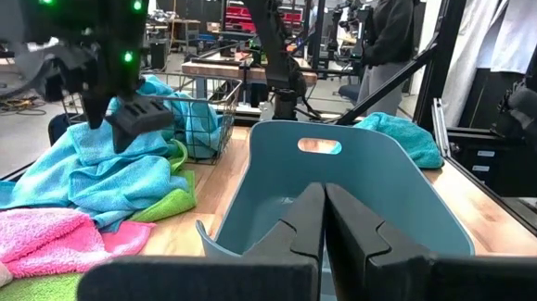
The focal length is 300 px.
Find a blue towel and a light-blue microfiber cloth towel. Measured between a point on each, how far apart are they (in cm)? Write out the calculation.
Blue towel: pixel (195, 130), depth ≈ 53.0 cm
Light-blue microfiber cloth towel: pixel (411, 135), depth ≈ 62.3 cm
Gap in the image plane ≈ 41.7 cm
Depth gap = 62.3 - 53.0 = 9.3 cm
Distance = √(gap in the image plane² + depth gap²) = √(41.7² + 9.3²) = 42.7 cm
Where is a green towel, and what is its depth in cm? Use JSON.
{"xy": [42, 293], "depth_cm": 23.0}
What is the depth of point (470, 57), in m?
3.300
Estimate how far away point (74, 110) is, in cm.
56.2
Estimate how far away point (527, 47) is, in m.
2.402
